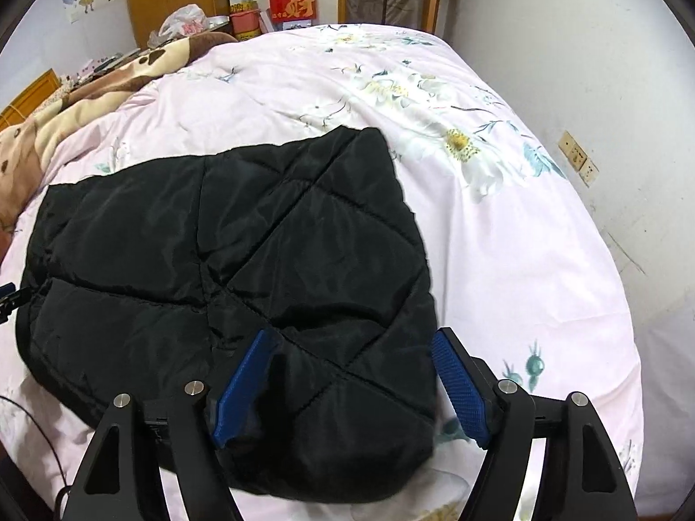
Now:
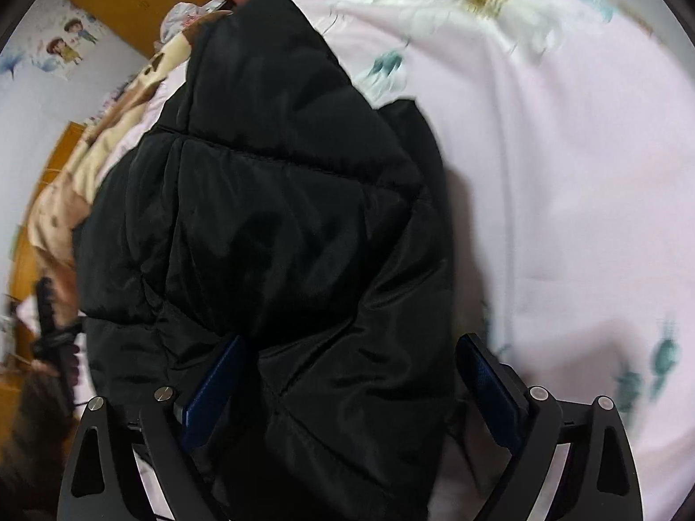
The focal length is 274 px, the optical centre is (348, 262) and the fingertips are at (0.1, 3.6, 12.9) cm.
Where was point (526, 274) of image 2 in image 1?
[452, 317]
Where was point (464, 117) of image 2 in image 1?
[424, 224]
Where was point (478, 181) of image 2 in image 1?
[428, 265]
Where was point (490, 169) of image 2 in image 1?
[436, 259]
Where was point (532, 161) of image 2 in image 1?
[461, 259]
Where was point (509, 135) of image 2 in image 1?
[451, 242]
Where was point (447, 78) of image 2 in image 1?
[418, 194]
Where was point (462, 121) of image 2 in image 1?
[423, 226]
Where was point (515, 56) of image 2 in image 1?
[466, 193]
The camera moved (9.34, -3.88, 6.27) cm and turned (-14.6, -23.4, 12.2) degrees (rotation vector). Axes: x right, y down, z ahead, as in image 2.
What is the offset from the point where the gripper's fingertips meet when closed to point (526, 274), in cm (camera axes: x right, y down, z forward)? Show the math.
In image 1: (452, 317)
Lens distortion: too large to triangulate
Depth ≈ 11.4 cm
Right of the camera ≈ 8.7 cm
Down from the camera ≈ 0.6 cm
From the fingertips = (right, down, depth) - fingertips = (8.7, 0.6, 11.4) - (0.1, 3.6, 12.9) = (8.6, -3.0, -1.5) cm
Would the fingertips close on that exact spot? no
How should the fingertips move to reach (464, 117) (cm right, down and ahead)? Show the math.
In image 1: (424, 224)
Lens distortion: too large to triangulate
Depth ≈ 14.9 cm
Right of the camera ≈ 7.6 cm
Down from the camera ≈ -9.5 cm
From the fingertips = (right, down, depth) - fingertips = (7.6, -9.5, 14.9) - (0.1, 3.6, 12.9) = (7.5, -13.1, 2.0) cm
Would the fingertips close on that exact spot? no
